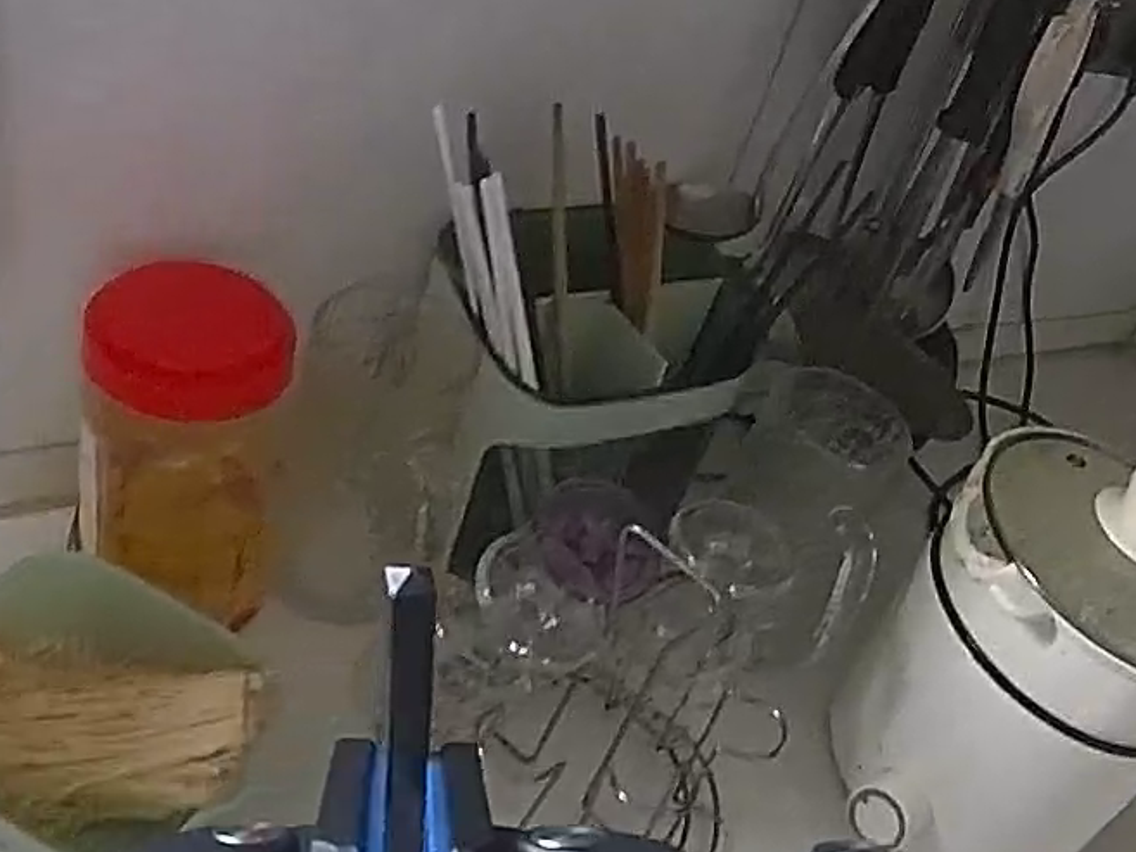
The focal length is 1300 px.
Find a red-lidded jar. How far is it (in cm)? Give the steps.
Position in the image: (184, 341)
Edge pixels: (158, 586), (197, 262)
Apparent size = √((197 − 158)² + (586 − 262)²) = 326 px
True size ≈ 14.5 cm
Depth = focal length × true size / apparent size = 1300 × 14.5 / 326 = 57.8 cm
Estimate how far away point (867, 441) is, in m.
0.60
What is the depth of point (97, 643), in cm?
55.3
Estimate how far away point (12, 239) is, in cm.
53.1
